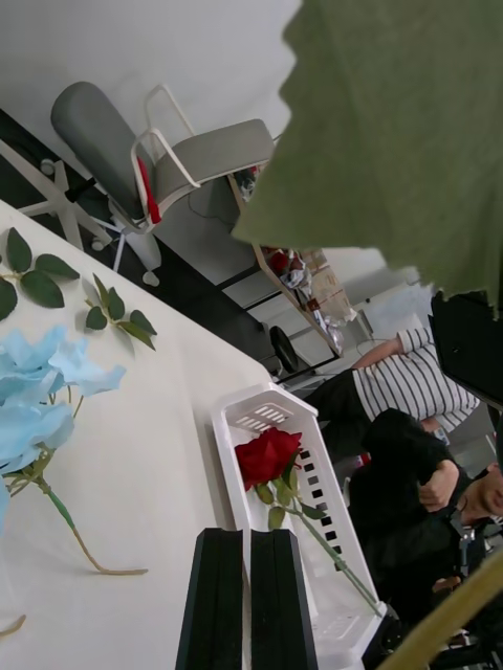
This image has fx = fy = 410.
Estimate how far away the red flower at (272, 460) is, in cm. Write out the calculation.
True span ≈ 7.4 cm
Edges: (262, 433), (279, 476)
Span in the image = √((279 − 262)² + (476 − 433)²) = 46 px
Depth = focal length × true span / span in the image = 410 × 7.4 / 46 = 66.0 cm
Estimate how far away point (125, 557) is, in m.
0.39
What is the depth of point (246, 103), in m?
2.03
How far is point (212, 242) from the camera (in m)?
2.88
